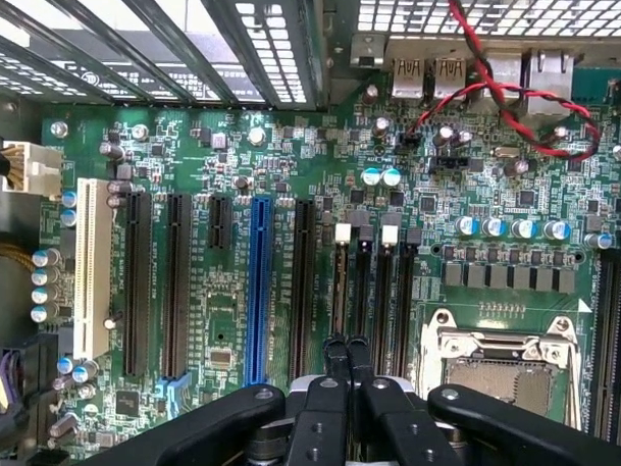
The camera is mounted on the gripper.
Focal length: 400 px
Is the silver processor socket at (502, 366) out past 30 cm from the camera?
no
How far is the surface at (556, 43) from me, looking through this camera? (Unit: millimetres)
152 mm
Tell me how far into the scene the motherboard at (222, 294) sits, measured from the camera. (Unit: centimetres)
20.0 cm
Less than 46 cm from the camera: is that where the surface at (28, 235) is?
yes
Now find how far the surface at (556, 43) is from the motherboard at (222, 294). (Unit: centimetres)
17.8 cm
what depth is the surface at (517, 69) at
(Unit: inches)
6.3 in
